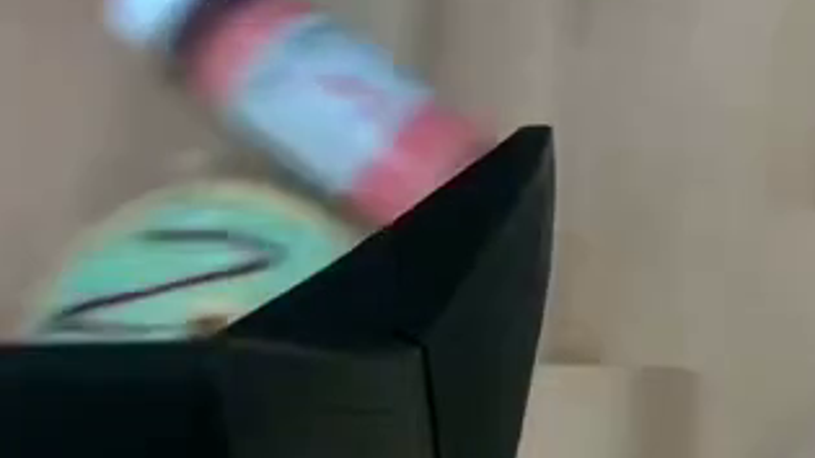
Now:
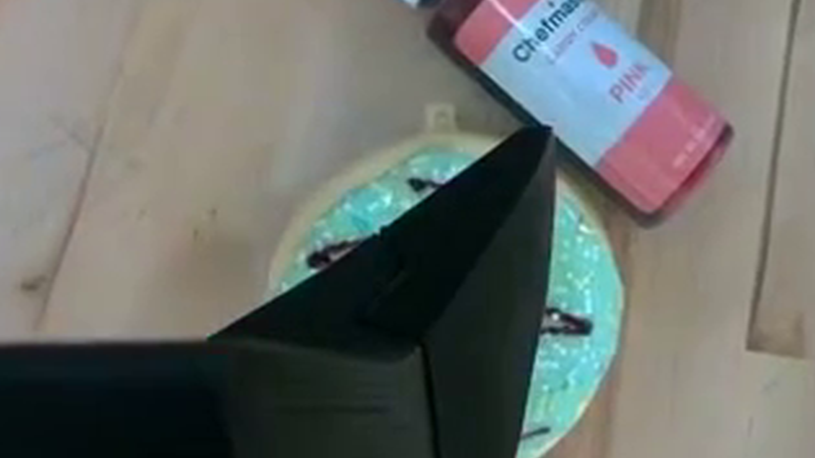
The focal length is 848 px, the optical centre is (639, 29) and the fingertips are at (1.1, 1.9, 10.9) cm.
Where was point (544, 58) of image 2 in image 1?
[288, 93]
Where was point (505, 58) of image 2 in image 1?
[250, 97]
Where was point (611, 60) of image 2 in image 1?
[353, 88]
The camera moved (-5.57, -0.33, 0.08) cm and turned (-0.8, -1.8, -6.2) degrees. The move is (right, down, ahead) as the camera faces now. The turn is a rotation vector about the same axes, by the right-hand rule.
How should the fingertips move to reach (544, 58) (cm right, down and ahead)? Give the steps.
In image 1: (288, 93)
Lens distortion: small
Without the rotation = (288, 93) rotated by (0.8, 1.8, 6.2) degrees = (315, 44)
Disparity in x = 315 - 544 = -229 px
Pixels from centre = 315 - 639 = -324 px
Depth = (focal length · move right - pixels from centre · move ahead) / disparity = (848 · (-5.57) - (-324) · 0.08) / (-229) = (-4723.36 - (-25.92)) / (-229) = -4697.44 / (-229) = 20.5 cm
Right of the camera = (x - centre x) · depth / focal length = (544 - 639) · 20.5 / 848 = -2.3 cm
Down from the camera = (y - centre y) · depth / focal length = (58 - 29) · 20.5 / 848 = 0.7 cm
Offset = (right, down, depth) - fingertips = (-2.3, 0.7, 20.5) - (1.1, 1.9, 10.9) = (-3.4, -1.2, 9.6) cm
If I closed now, would that point be between the fingertips? no
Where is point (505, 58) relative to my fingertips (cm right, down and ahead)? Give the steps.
In image 1: (250, 97)
Lens distortion: small
Without the rotation = (250, 97) rotated by (0.8, 1.8, 6.2) degrees = (278, 44)
Disparity in x = 278 - 505 = -227 px
Pixels from centre = 278 - 639 = -361 px
Depth = (focal length · move right - pixels from centre · move ahead) / disparity = (848 · (-5.57) - (-361) · 0.08) / (-227) = (-4723.36 - (-28.88)) / (-227) = -4694.48 / (-227) = 20.7 cm
Right of the camera = (x - centre x) · depth / focal length = (505 - 639) · 20.7 / 848 = -3.3 cm
Down from the camera = (y - centre y) · depth / focal length = (58 - 29) · 20.7 / 848 = 0.7 cm
Offset = (right, down, depth) - fingertips = (-3.3, 0.7, 20.7) - (1.1, 1.9, 10.9) = (-4.4, -1.2, 9.8) cm
If I closed now, would that point be between the fingertips? no
